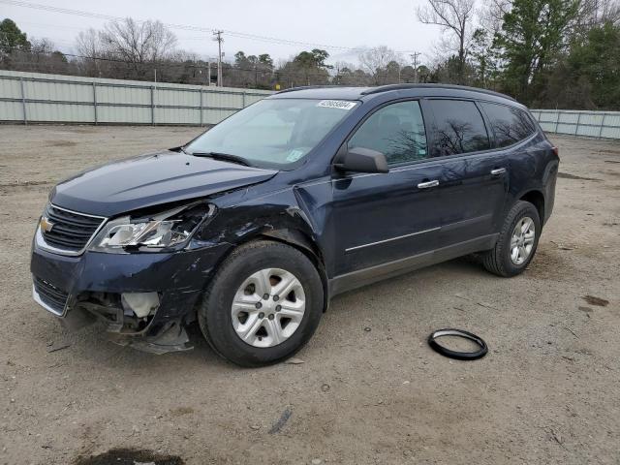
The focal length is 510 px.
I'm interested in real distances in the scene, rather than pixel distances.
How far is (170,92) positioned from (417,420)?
28.7m

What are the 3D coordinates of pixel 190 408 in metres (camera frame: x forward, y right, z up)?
(2.89, -0.67, -0.99)

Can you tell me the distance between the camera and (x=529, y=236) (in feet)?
17.4

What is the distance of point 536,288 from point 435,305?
1.24 metres

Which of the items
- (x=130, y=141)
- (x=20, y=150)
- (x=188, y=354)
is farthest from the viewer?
(x=130, y=141)

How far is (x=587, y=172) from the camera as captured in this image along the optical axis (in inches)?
597

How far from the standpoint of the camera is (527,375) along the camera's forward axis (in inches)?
133

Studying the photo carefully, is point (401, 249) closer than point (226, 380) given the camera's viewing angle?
No

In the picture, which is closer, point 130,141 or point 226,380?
point 226,380

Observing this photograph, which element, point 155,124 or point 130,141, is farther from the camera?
point 155,124

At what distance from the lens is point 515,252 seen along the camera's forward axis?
5.19 meters

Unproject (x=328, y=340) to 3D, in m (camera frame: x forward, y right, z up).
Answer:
(3.76, 0.14, -0.79)

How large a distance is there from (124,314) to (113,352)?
0.73 meters

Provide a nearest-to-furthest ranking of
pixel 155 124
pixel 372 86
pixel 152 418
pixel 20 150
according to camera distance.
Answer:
pixel 152 418, pixel 372 86, pixel 20 150, pixel 155 124

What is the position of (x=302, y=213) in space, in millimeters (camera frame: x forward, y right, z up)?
(3355, -47, 123)

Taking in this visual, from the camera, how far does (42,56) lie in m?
48.0

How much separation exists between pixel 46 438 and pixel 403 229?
8.92 feet

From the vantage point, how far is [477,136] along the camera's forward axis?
469 cm

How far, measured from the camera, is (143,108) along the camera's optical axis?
2812 cm

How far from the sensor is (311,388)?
312cm

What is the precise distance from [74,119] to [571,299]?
26281mm

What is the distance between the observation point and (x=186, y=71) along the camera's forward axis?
185 feet

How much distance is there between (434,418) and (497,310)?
1834 mm
